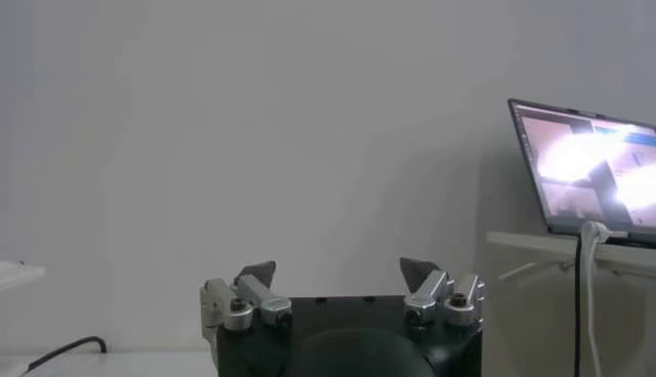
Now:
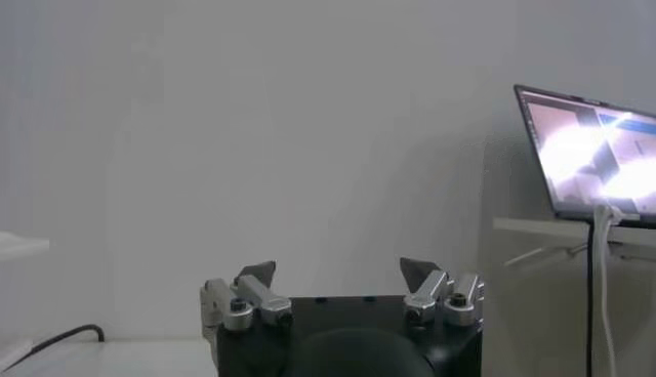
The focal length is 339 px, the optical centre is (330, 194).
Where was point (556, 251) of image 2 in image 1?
[548, 265]
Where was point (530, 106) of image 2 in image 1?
[524, 119]
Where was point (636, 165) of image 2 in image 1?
[633, 177]
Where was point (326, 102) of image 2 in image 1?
[322, 118]
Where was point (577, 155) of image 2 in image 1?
[572, 168]
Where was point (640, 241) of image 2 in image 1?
[625, 259]
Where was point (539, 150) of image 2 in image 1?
[533, 163]
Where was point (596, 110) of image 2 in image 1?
[592, 122]
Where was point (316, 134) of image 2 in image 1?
[312, 150]
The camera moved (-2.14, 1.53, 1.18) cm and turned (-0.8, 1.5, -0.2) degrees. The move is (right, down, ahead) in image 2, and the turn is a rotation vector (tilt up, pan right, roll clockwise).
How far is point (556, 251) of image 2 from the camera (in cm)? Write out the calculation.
Match in image 1: (548, 265)
Lens distortion: small
Corrected for the turn = (548, 265) rotated by (0.8, -1.5, 0.2) degrees = (535, 260)
Parallax in x = 535 - 556 = -21 px
Pixels from centre = 535 - 330 = 205 px
Depth = (focal length * move right - pixels from centre * move ahead) / parallax = (339 * (-2.14) - 205 * 1.18) / (-21) = (-725.46 - 241.9) / (-21) = -967.36 / (-21) = 46.1 cm
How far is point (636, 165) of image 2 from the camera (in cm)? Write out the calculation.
Match in image 1: (633, 177)
Lens distortion: small
Corrected for the turn = (633, 177) rotated by (0.8, -1.5, 0.2) degrees = (618, 174)
Parallax in x = 618 - 636 = -18 px
Pixels from centre = 618 - 330 = 288 px
Depth = (focal length * move right - pixels from centre * move ahead) / parallax = (339 * (-2.14) - 288 * 1.18) / (-18) = (-725.46 - 339.84) / (-18) = -1065.3 / (-18) = 59.2 cm
